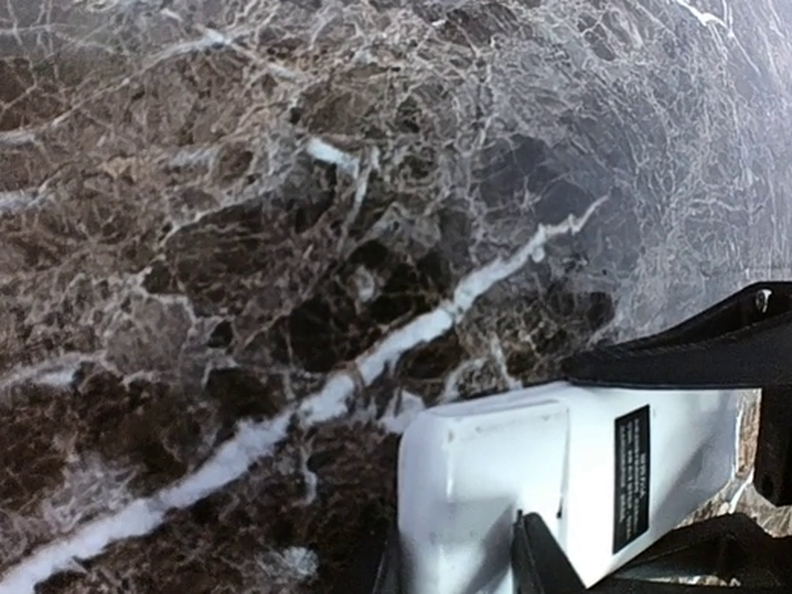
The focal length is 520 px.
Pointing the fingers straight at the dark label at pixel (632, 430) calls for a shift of 4.3 centimeters to the right and 0.1 centimeters up.
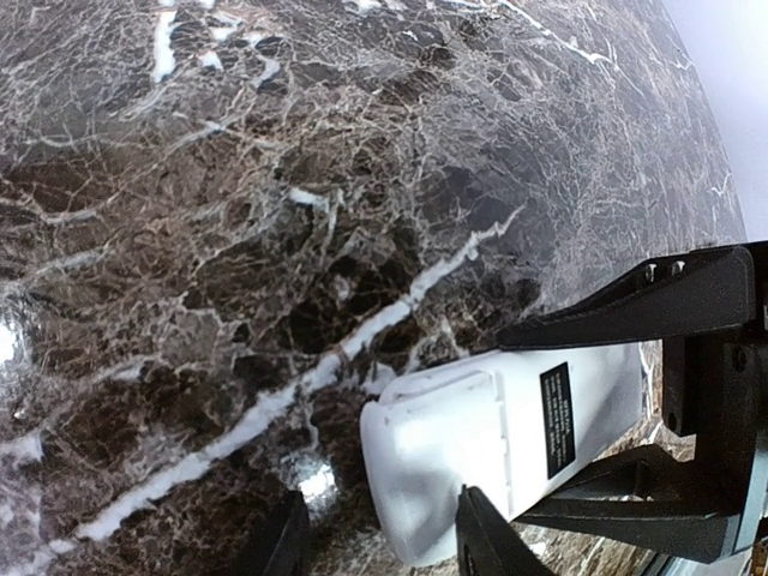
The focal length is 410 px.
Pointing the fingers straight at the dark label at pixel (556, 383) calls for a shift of 5.6 centimeters to the right and 1.0 centimeters up.
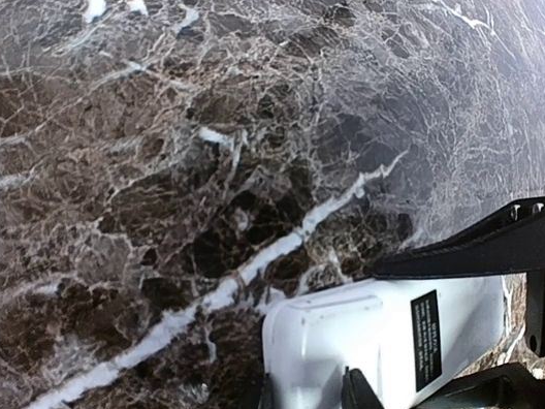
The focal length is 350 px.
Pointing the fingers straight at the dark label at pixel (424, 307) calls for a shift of 4.2 centimeters to the right and 0.4 centimeters up.
